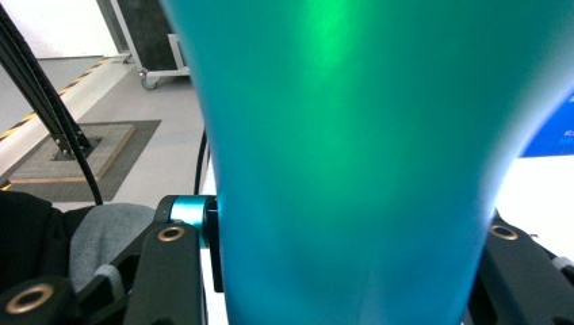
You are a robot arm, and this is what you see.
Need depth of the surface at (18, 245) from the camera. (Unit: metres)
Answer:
Roughly 0.250 m from the viewpoint.
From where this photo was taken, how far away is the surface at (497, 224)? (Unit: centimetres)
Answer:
It's roughly 7.8 cm from the lens.
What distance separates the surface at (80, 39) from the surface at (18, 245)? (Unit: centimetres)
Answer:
They're about 356.1 cm apart.
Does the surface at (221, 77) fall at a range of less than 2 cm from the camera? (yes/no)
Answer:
no
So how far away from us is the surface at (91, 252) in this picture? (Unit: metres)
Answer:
I'd estimate 0.288 m.
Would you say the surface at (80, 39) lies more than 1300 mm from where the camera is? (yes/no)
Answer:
yes
